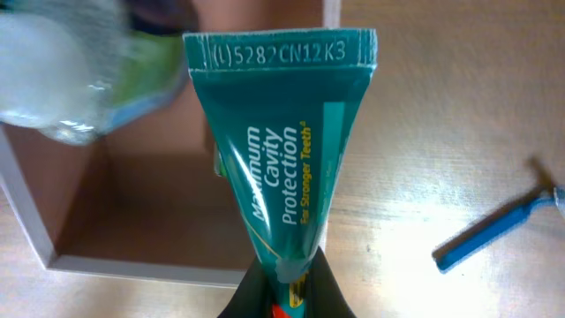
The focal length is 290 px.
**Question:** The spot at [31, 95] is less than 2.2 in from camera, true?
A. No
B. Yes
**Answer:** A.

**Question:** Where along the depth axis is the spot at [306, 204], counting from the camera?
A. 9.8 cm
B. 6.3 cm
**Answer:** B.

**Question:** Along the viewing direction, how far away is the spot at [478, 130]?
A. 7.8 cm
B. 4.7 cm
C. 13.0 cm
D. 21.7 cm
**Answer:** D.

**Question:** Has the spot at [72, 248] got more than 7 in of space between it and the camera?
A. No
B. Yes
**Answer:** B.

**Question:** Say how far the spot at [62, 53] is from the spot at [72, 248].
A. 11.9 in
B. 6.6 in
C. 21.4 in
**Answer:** B.

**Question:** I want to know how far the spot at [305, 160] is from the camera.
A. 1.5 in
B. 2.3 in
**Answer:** B.

